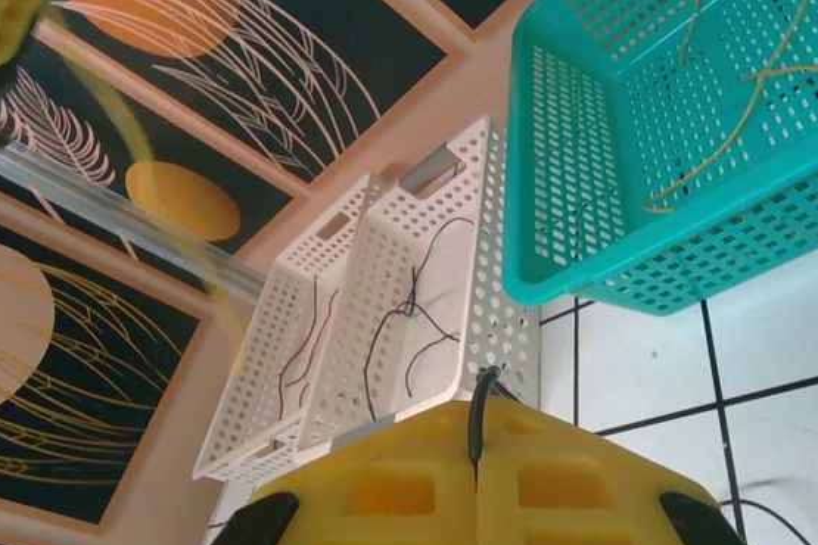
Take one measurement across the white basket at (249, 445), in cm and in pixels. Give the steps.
Actual span ≈ 36.9 cm
Opposite edges: (240, 480), (351, 188)
Apparent span = √((351 - 240)² + (480 - 188)²) = 312 px
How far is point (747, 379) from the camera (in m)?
0.31
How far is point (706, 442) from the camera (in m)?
0.31
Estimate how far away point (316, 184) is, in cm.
83.2
